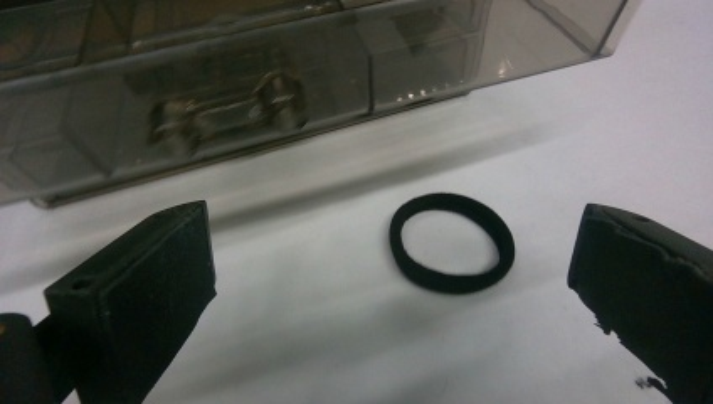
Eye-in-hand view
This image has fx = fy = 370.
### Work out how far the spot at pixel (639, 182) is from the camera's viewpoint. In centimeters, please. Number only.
16.7

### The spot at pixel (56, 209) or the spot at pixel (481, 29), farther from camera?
spot at pixel (56, 209)

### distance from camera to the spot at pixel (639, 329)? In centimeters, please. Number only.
7.0

